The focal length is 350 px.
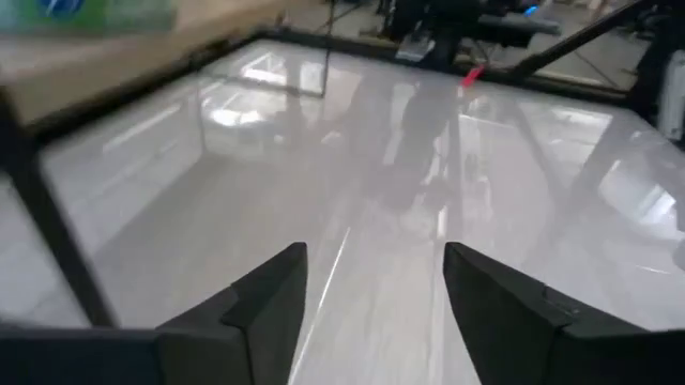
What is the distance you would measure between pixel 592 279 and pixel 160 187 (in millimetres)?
364

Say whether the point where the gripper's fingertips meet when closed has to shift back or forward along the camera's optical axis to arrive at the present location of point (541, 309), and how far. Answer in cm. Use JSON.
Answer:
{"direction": "back", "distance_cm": 4.6}

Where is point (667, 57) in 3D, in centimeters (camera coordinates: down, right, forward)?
(-22.8, 52.8, 56.5)

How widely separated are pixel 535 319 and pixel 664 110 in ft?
2.312

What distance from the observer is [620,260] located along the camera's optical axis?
0.292m

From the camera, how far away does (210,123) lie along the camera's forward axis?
0.395 meters

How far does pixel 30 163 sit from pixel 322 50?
2.049ft

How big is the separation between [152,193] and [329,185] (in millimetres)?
152

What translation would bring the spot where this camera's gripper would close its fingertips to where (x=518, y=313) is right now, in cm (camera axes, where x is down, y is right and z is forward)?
(0.4, 2.4, -4.2)

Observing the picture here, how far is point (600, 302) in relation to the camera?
254mm

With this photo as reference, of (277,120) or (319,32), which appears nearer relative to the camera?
(277,120)

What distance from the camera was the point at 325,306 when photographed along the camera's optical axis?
22.5 centimetres

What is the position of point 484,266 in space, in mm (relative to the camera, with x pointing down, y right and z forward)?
(17, 34, 85)

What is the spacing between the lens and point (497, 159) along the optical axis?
40.9 centimetres

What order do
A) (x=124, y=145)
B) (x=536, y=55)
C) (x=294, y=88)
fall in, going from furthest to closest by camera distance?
(x=536, y=55) → (x=294, y=88) → (x=124, y=145)

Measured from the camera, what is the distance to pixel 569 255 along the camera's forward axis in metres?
0.291

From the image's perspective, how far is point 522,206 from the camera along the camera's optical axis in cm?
33.9

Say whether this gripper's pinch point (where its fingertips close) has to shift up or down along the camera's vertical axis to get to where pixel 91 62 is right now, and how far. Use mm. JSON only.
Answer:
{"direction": "up", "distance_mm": 70}

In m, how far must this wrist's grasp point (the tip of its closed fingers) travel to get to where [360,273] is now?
0.145

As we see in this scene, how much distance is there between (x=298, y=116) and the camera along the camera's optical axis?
0.437m

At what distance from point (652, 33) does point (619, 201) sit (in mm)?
421

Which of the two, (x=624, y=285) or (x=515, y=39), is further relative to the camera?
(x=515, y=39)

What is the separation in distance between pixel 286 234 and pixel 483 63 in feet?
1.894

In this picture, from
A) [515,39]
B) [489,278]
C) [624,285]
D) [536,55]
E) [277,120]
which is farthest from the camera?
[515,39]

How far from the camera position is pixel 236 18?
22.1 centimetres

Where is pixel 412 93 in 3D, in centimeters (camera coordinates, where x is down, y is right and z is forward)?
(-16.2, 10.5, 54.7)

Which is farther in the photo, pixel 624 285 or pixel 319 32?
pixel 319 32
